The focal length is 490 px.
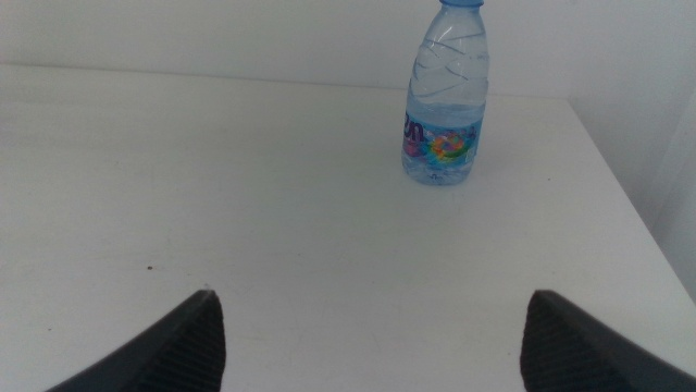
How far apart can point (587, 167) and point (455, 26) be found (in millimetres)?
215

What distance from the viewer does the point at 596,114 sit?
620mm

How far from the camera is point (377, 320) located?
31.8 centimetres

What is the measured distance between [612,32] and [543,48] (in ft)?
0.248

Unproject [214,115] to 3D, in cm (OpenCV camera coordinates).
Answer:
(-14.4, -8.5, 53.4)

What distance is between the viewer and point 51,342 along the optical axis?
294 mm

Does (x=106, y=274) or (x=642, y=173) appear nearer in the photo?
(x=106, y=274)

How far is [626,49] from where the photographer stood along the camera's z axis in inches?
22.46

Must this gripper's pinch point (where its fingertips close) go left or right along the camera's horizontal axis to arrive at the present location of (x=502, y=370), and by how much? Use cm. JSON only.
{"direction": "right", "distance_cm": 8.5}

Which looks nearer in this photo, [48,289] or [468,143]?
[48,289]

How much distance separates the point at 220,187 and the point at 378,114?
21.2cm

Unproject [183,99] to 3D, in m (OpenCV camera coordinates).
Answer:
(-0.187, -0.108, 0.561)

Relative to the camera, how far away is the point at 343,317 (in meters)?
0.319

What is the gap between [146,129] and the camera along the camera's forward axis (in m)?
0.502

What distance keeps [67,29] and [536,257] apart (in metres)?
0.597

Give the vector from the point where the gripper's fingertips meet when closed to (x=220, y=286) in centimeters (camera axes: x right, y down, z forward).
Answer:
(-9.3, 3.1, 21.6)

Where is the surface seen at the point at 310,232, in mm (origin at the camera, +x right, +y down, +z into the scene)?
(-29, 29, 385)

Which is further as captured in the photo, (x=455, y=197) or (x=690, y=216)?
(x=690, y=216)

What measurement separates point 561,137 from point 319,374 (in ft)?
1.251

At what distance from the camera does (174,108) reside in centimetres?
54.3

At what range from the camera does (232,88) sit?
1.943 ft

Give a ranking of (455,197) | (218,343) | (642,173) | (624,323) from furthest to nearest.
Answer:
(642,173) > (455,197) > (624,323) > (218,343)

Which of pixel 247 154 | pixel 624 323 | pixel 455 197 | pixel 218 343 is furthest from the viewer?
pixel 247 154

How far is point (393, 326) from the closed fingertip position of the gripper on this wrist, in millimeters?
205

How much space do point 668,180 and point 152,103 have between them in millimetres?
633

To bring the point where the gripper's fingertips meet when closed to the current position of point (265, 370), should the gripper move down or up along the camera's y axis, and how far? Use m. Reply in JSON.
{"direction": "down", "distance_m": 0.070}

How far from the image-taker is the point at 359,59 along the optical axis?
603mm
